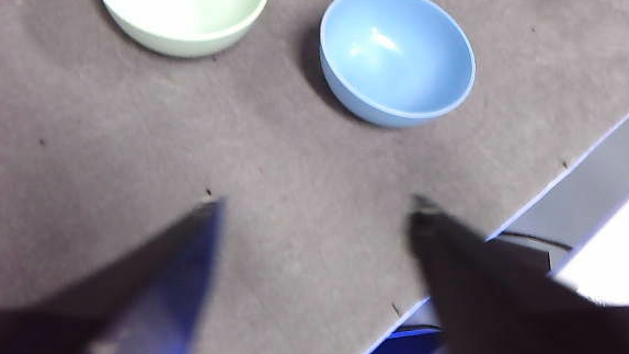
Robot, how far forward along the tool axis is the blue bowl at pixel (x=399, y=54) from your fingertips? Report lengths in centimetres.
~34.7 cm
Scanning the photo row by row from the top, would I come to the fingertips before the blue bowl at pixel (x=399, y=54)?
no
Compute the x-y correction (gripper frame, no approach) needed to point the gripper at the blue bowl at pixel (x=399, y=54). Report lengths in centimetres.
right by 7.9 cm / down by 4.2 cm
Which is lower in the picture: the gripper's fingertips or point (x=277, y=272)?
point (x=277, y=272)
